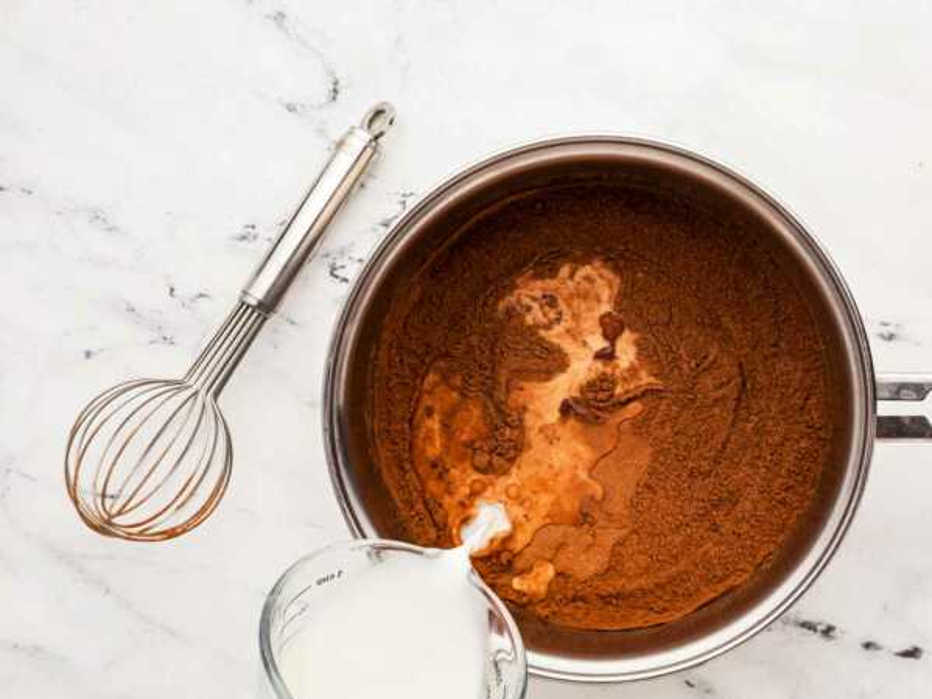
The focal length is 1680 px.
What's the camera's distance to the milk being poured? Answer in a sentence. Along the camera's viewing axis, the milk being poured is 56.7 cm out.
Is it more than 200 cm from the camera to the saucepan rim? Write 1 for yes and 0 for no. 0
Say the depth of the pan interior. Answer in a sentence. Judging by eye, the pan interior is 63.5 cm from the camera.
